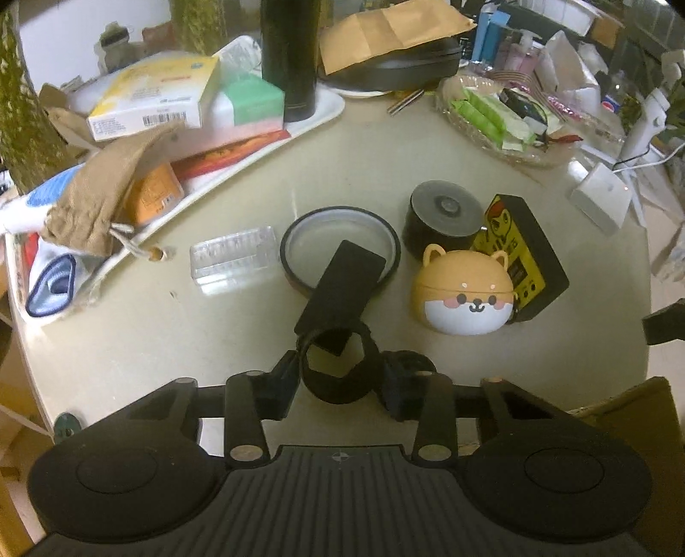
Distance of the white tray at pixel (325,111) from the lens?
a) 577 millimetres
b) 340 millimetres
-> b
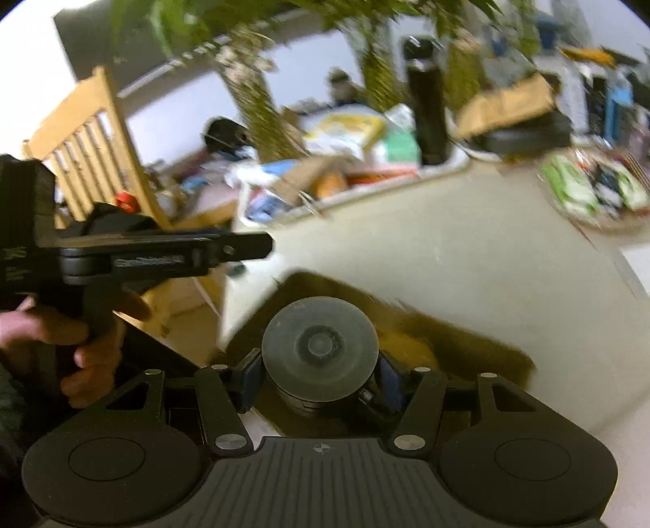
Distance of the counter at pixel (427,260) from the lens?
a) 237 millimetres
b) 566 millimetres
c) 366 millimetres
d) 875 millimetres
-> c
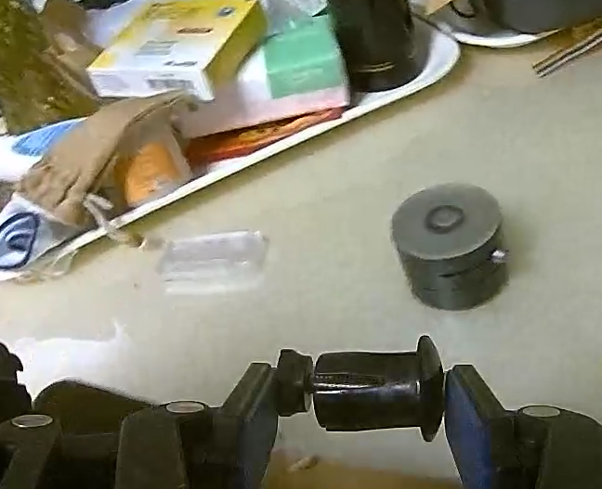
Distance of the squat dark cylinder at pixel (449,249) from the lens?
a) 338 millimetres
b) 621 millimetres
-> a
